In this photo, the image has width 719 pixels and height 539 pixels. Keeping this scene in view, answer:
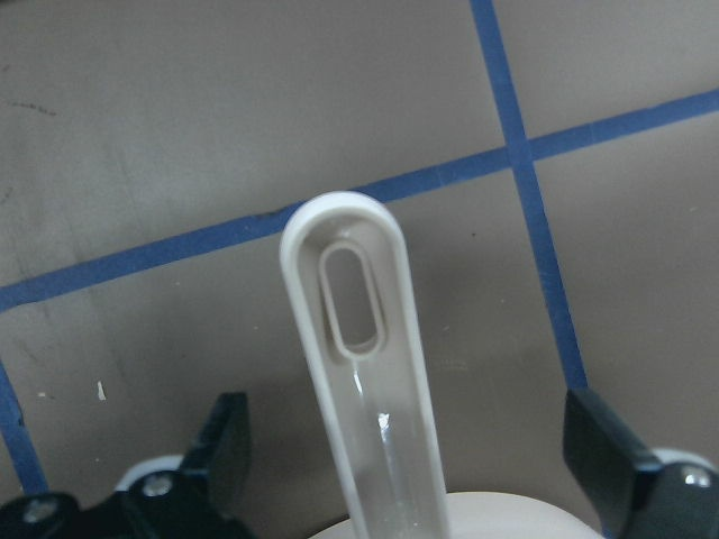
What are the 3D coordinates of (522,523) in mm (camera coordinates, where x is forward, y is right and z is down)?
(233, 69, 114)

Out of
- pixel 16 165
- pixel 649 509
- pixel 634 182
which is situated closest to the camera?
pixel 649 509

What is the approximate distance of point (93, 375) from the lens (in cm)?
21.7

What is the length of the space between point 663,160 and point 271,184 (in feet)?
0.569

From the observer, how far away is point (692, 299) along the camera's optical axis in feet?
0.788

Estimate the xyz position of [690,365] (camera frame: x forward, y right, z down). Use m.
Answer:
(0.242, 0.149, 0.045)

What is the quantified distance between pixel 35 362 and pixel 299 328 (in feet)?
0.356

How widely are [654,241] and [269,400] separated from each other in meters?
0.185

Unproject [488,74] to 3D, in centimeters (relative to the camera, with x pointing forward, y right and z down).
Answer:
(22.4, 5.1, -8.3)

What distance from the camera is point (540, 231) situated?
0.759 ft

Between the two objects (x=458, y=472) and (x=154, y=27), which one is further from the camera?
(x=458, y=472)

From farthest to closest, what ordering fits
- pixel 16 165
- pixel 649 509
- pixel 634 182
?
pixel 634 182 → pixel 16 165 → pixel 649 509

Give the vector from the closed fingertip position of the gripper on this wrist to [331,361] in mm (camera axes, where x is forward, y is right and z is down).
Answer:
(67, -27, 1)

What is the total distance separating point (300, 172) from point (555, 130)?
11.2 centimetres

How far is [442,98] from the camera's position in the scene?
0.733 feet

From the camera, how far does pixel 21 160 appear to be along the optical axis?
0.686ft

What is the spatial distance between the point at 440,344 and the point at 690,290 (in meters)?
0.118

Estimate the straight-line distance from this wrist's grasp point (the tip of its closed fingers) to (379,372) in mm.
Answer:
70

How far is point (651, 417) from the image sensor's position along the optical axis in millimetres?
242

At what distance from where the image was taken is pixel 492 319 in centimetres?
23.2

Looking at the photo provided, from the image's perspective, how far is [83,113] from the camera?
0.689 feet

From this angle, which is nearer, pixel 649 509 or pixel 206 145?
pixel 649 509

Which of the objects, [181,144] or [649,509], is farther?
[181,144]

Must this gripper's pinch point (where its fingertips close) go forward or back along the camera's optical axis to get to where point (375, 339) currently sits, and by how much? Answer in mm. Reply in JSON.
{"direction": "forward", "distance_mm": 68}

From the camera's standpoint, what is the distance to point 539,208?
230 mm

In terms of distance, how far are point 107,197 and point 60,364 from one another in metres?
0.072

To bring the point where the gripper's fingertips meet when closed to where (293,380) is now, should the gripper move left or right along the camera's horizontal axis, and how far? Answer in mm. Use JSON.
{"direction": "left", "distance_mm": 43}
